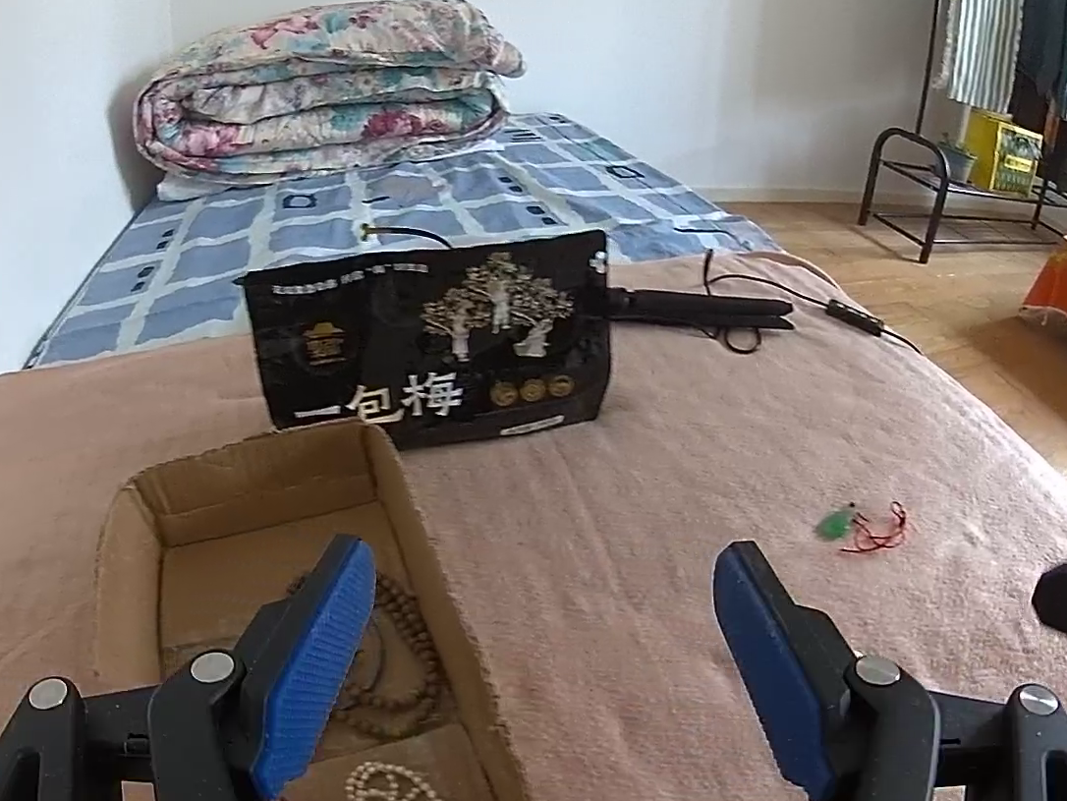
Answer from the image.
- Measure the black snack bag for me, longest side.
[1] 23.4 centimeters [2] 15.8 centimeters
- 1
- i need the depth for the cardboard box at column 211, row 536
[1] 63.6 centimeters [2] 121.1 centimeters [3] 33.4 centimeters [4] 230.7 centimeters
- 3
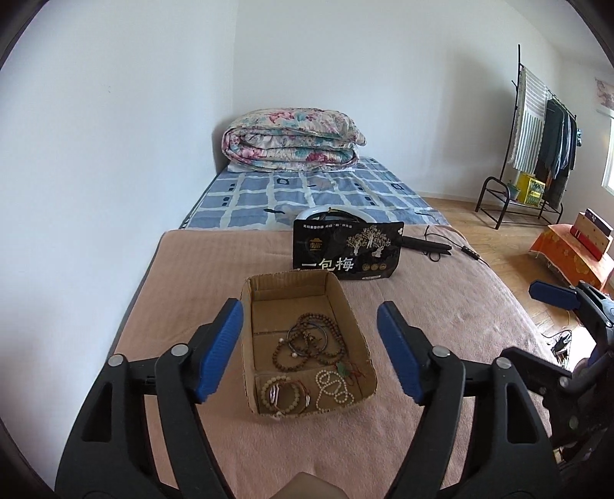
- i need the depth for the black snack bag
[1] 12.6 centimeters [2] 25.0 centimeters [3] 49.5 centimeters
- 3
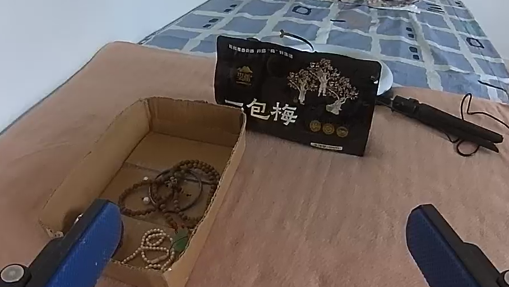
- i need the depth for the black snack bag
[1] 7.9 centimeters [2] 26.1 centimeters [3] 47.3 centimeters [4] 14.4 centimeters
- 3
